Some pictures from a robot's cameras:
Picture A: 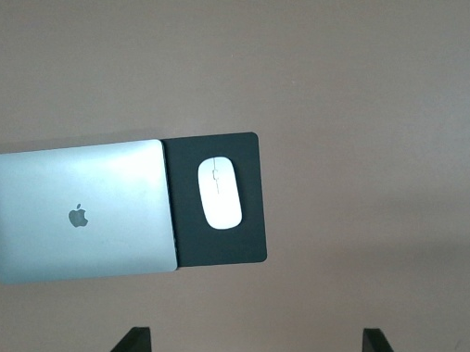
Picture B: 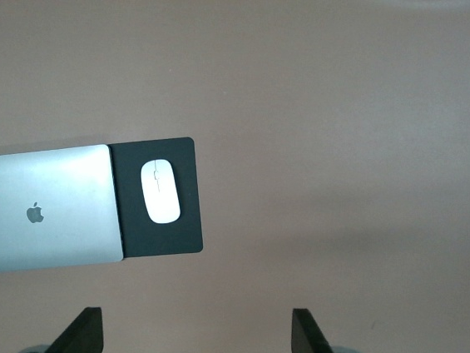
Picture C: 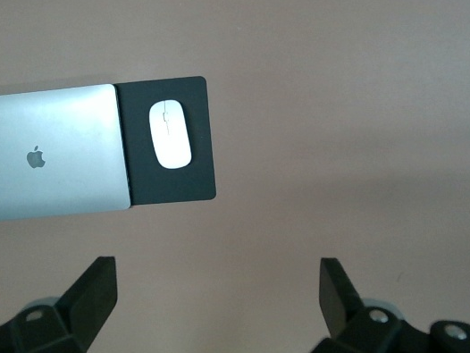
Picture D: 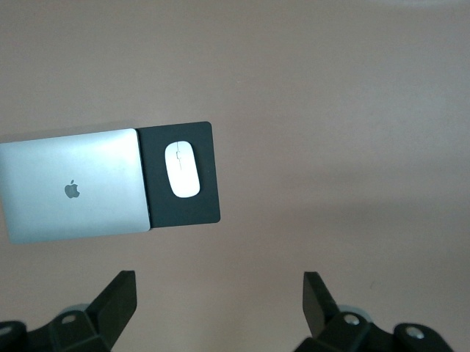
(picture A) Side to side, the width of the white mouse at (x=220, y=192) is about 5.8 cm.
